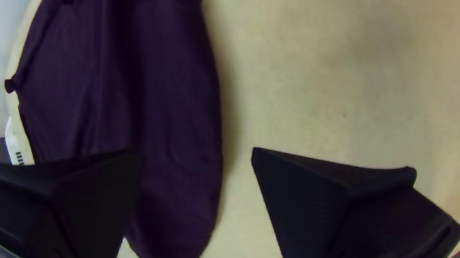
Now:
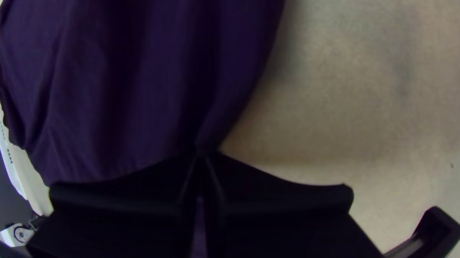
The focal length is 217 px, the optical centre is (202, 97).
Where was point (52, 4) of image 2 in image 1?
[77, 70]
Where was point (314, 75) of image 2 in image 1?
[227, 85]
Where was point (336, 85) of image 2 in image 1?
[239, 87]
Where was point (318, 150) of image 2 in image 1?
[241, 123]
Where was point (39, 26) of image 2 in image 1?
[67, 86]
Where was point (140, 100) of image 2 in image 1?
[149, 119]
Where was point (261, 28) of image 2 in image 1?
[196, 70]
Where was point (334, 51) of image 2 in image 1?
[233, 71]
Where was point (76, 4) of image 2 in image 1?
[100, 71]
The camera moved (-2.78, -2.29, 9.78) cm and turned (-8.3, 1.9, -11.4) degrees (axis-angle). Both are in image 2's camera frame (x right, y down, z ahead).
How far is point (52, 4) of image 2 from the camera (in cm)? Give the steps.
Same point in image 1: (77, 70)
Lens distortion: too large to triangulate
Depth ~ 16.4 cm
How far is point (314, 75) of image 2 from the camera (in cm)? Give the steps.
Same point in image 1: (227, 85)
Lens distortion: too large to triangulate
Depth ~ 8.1 cm
